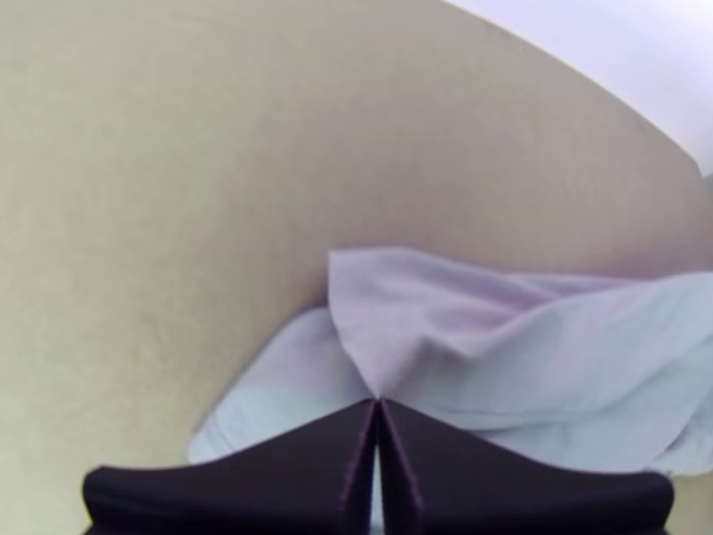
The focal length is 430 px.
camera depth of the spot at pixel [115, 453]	14.4 centimeters.
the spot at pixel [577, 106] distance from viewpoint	42.4 centimeters.
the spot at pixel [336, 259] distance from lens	21.4 centimeters.
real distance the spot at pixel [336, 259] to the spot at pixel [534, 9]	41.6 centimeters.
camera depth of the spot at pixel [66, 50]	19.0 centimeters.
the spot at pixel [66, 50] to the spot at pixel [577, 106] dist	49.7 centimeters.
